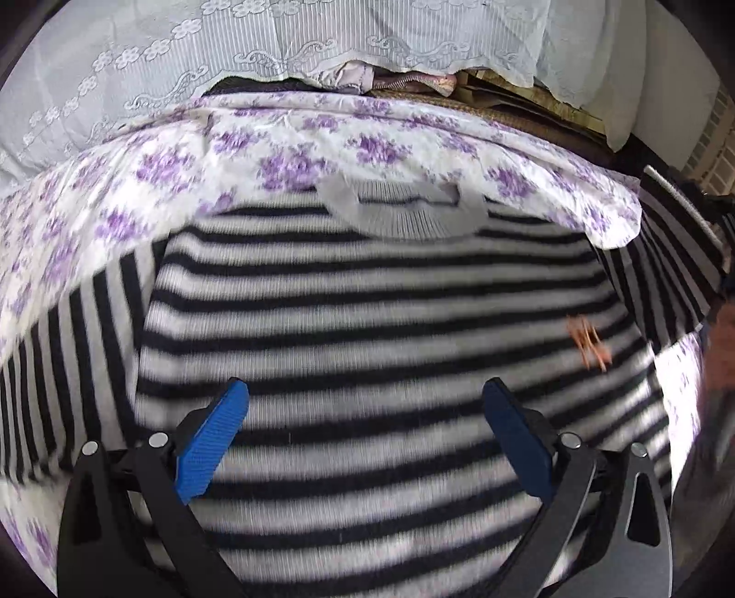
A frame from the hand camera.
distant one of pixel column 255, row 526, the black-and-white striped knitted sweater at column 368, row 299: black-and-white striped knitted sweater at column 368, row 299
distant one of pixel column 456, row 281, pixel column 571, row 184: pixel column 571, row 184
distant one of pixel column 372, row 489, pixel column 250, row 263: pixel column 250, row 263
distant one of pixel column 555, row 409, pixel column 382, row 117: pixel column 382, row 117
